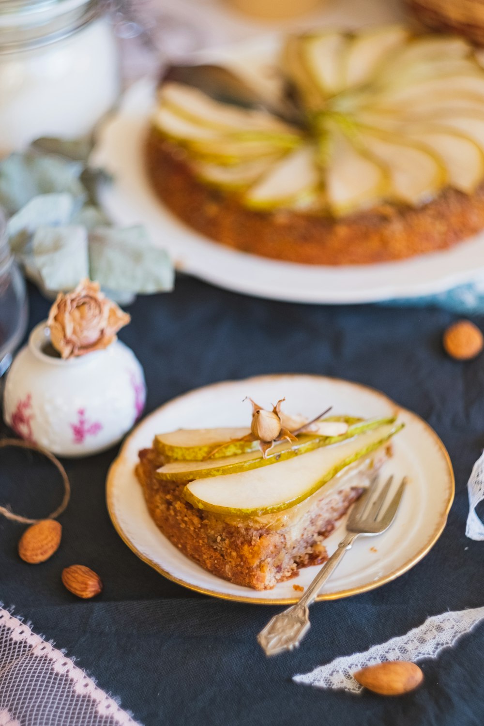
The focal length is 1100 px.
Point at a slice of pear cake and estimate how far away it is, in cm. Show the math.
Position in the image: (258, 499)
Endpoints: (152, 516), (389, 455)
Span in pixels = √((389 − 152)² + (516 − 455)²) = 245 px
Actual span ≈ 11.7 cm
Depth = focal length × actual span ÷ span in pixels = 1100 × 11.7 ÷ 245 = 52.5 cm
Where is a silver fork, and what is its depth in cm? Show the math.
Position in the image: (355, 527)
Endpoints: (265, 653), (403, 477)
Span in pixels = √((403 − 265)² + (653 − 477)²) = 224 px
Actual span ≈ 10.2 cm
Depth = focal length × actual span ÷ span in pixels = 1100 × 10.2 ÷ 224 = 50.1 cm
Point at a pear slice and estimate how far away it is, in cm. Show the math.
Position in the image: (257, 457)
Endpoints: (159, 477), (394, 420)
Span in pixels = √((394 − 159)² + (477 − 420)²) = 242 px
Actual span ≈ 11.6 cm
Depth = focal length × actual span ÷ span in pixels = 1100 × 11.6 ÷ 242 = 52.7 cm
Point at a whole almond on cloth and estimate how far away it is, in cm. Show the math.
Position in the image: (390, 677)
Endpoints: (355, 679), (423, 676)
Span in pixels = √((423 − 355)² + (679 − 676)²) = 68 px
Actual span ≈ 3.1 cm
Depth = focal length × actual span ÷ span in pixels = 1100 × 3.1 ÷ 68 = 50.1 cm
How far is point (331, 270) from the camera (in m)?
0.727
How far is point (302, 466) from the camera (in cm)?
52.2
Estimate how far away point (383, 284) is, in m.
0.702
